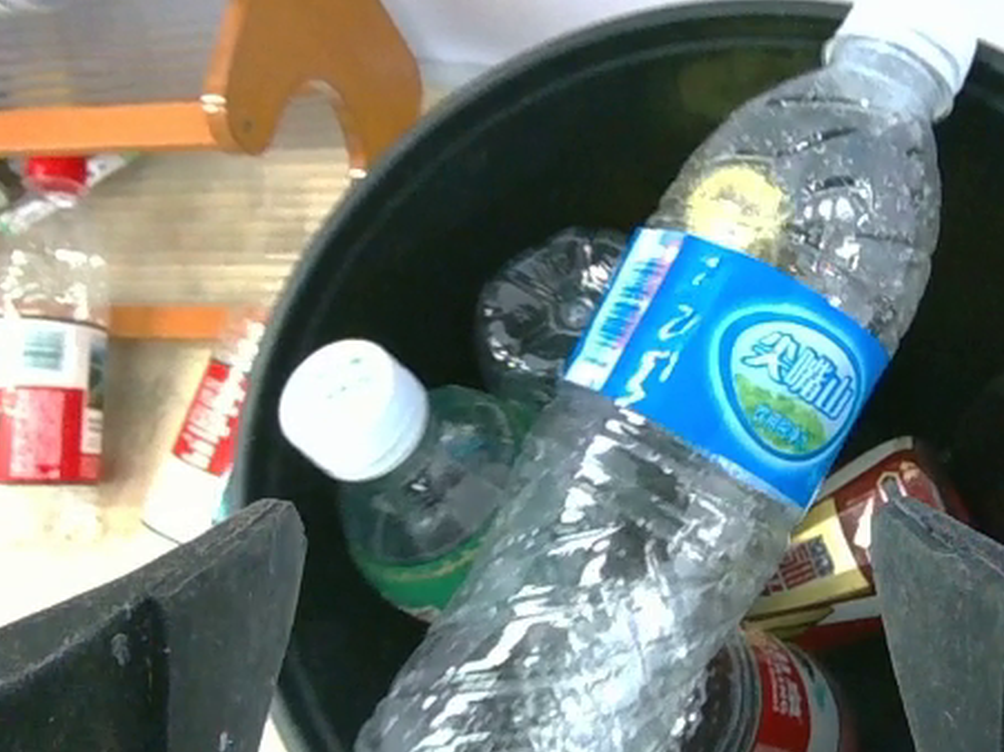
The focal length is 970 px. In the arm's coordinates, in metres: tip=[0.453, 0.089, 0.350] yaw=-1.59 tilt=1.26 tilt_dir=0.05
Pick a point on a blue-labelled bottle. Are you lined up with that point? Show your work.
Blue-labelled bottle: at (755, 310)
Where the gripper would land if lowered straight down: (647, 579)
Offset right in the image: about 0.027 m
Offset up in the image: about 0.051 m
Image right, in the arm's axes = (cos(yaw), sin(yaw)) = (cos(-1.59), sin(-1.59)) = (-0.019, -1.000)
Image up, in the arm's axes = (-sin(yaw), cos(yaw)) = (1.000, -0.019)
Move = offset right * image right + offset up * image up = 0.027 * (-0.019, -1.000) + 0.051 * (1.000, -0.019) = (0.050, -0.028) m
Goal = tip + move = (0.453, 0.089) + (0.050, -0.028) = (0.503, 0.061) m
Distance to move = sqrt(0.050^2 + (-0.028)^2) = 0.057 m
Lined up (within 0.02 m)? 0.057 >= 0.02, so no
